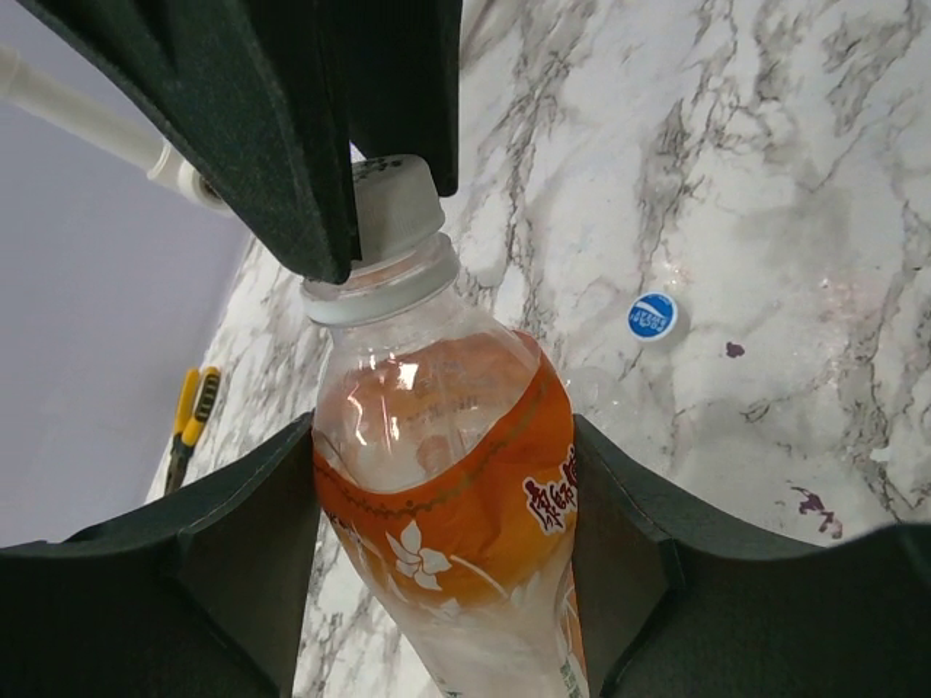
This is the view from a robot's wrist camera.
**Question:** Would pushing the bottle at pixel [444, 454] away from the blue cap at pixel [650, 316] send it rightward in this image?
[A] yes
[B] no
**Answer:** [B] no

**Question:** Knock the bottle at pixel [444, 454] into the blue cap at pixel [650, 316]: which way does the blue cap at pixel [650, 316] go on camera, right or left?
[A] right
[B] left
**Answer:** [A] right

